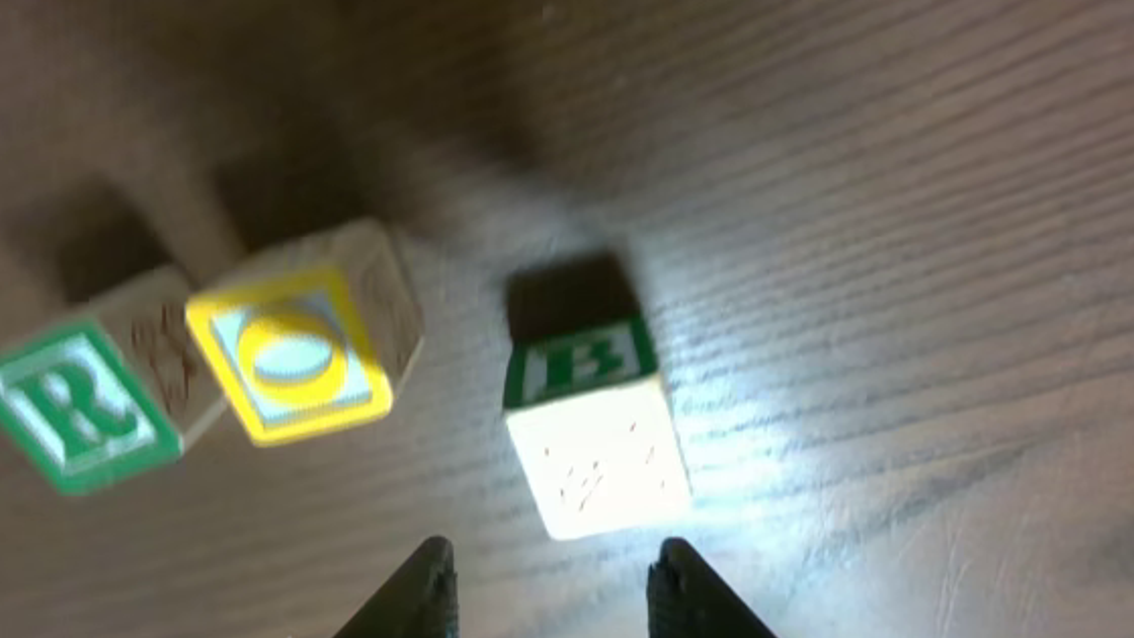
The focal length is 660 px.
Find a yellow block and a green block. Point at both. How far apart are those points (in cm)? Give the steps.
Yellow block: at (280, 333), depth ≈ 11.4 cm
Green block: at (586, 361), depth ≈ 13.1 cm
Difference across the image ≈ 5.4 cm
Depth difference = 13.1 − 11.4 = 1.7 cm
Straight-line distance = √(difference across the image² + depth difference²) = √(5.4² + 1.7²) = 5.7 cm
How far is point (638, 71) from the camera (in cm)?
12.3
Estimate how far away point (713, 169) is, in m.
0.130
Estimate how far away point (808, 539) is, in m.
0.168
